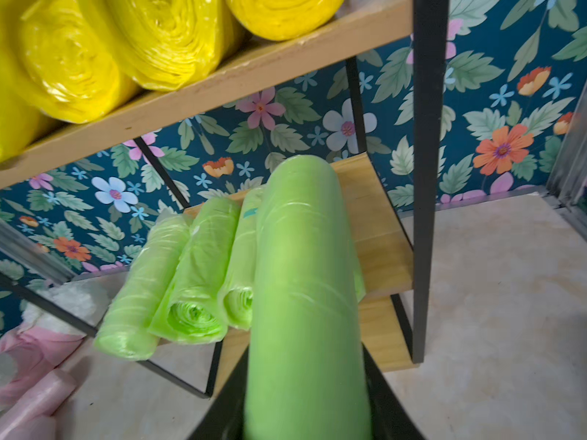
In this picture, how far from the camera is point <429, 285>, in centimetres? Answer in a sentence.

The distance from the camera to point <429, 285> is 18.9cm.

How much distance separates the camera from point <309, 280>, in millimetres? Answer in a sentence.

The camera is separated from point <309, 280> by 91mm.

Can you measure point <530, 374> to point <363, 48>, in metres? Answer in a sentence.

A straight line from point <530, 374> to point <363, 48> would be 0.366m long.

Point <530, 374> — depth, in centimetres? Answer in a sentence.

The camera is separated from point <530, 374> by 26.7cm.

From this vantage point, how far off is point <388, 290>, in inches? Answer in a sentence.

Measured from the camera, point <388, 290> is 7.8in away.

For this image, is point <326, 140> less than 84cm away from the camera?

yes

